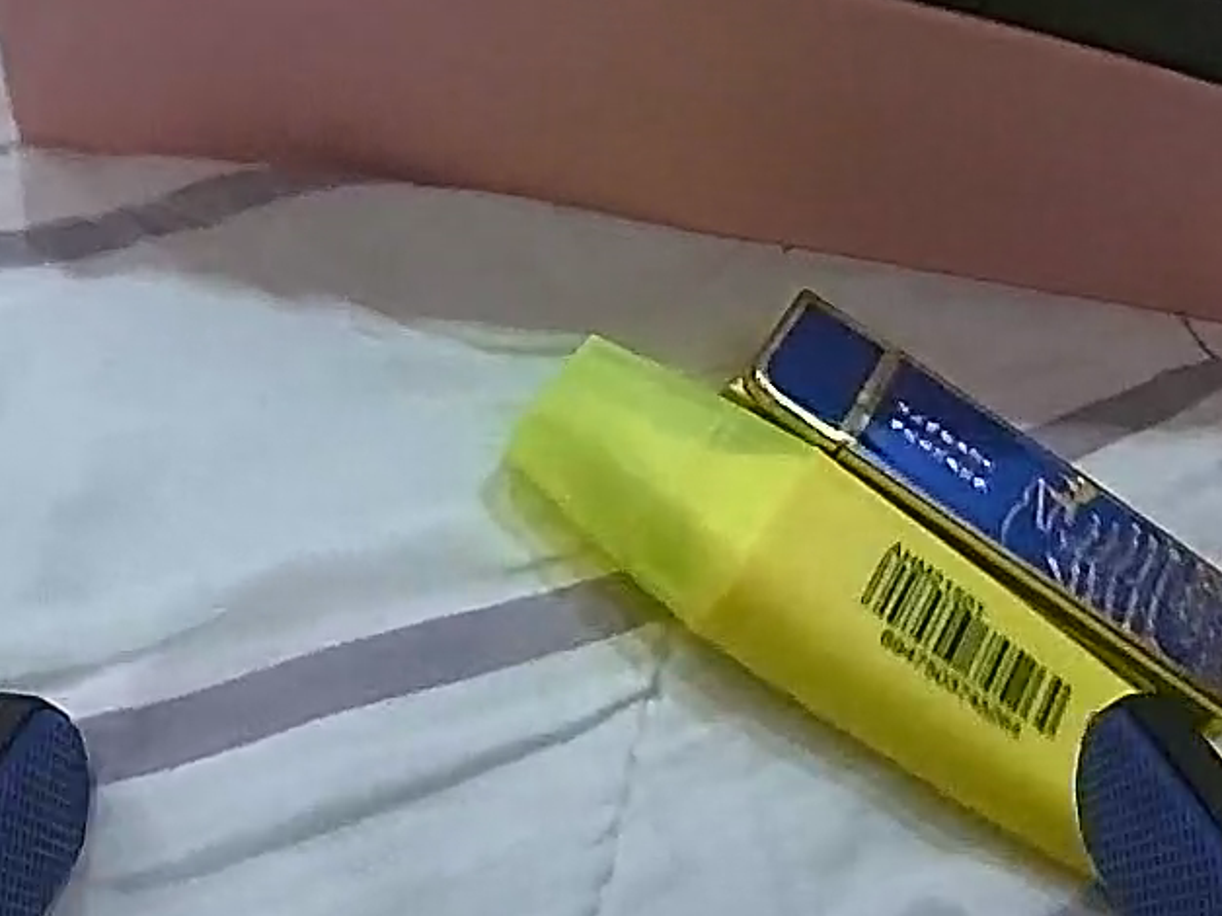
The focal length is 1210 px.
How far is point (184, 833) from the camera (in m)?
0.11
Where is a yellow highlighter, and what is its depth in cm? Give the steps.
Pixel: (735, 523)
Opposite edges: (776, 687), (898, 510)
Apparent span = sqrt((898 - 776)**2 + (687 - 510)**2) = 215 px
True span ~ 2.4 cm
Depth = focal length * true span / apparent span = 1210 * 2.4 / 215 = 13.5 cm
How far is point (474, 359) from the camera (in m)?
0.15
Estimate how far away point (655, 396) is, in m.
0.14
